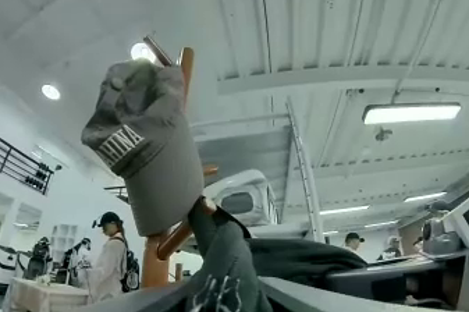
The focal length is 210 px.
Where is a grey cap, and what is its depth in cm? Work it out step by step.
Position in the image: (145, 152)
Opposite edges: (99, 157), (193, 137)
Span in pixels = √((193 − 99)² + (157 − 137)²) = 96 px
Real span ≈ 10.7 cm
Distance = focal length × real span ÷ span in pixels = 210 × 10.7 ÷ 96 = 23.4 cm
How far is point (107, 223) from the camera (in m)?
1.83
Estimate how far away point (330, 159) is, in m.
3.06
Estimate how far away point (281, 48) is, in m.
1.53
